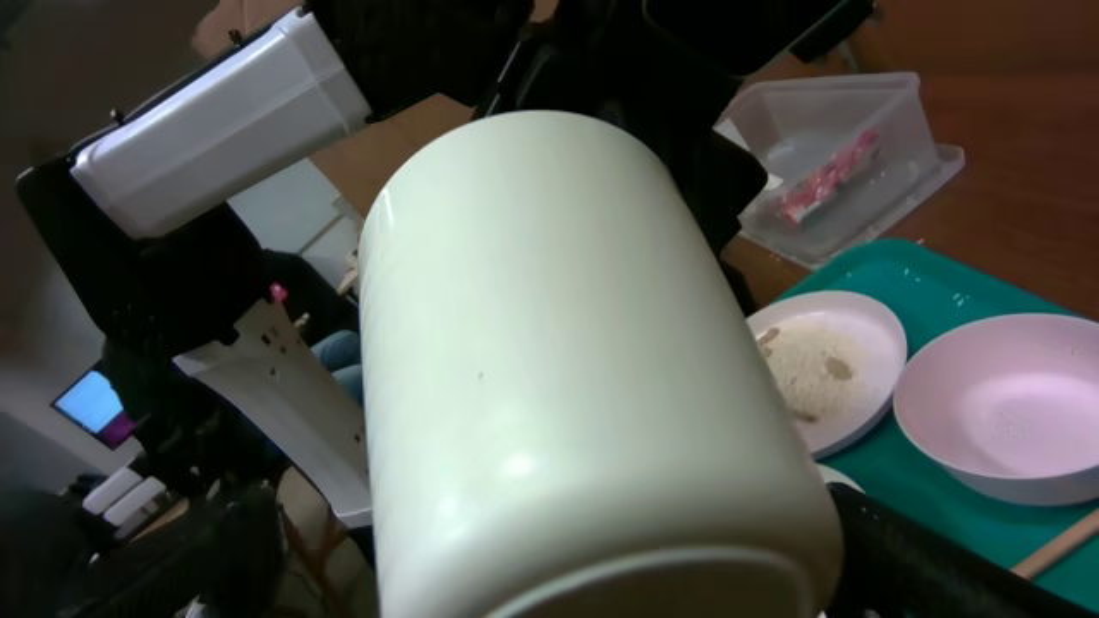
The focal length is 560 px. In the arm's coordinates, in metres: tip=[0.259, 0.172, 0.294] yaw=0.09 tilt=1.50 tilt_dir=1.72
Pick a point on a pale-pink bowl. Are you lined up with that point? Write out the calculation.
Pale-pink bowl: at (998, 387)
Spot straight below the gripper: (543, 511)
Gap right in the picture: about 0.155 m
Gap up in the picture: about 0.225 m
Picture right, in the arm's axes = (cos(yaw), sin(yaw)) = (cos(0.09), sin(0.09)) = (0.996, 0.090)
Picture up, in the arm's axes = (-sin(yaw), cos(yaw)) = (-0.090, 0.996)
Move = gap right * picture right + gap up * picture up = 0.155 * (0.996, 0.090) + 0.225 * (-0.090, 0.996) = (0.134, 0.238) m
New position = tip + move = (0.259, 0.172) + (0.134, 0.238) = (0.393, 0.410) m
Length of the move = sqrt(0.134^2 + 0.238^2) = 0.273 m
Lined up (within 0.02 m)? 0.273 >= 0.02, so no
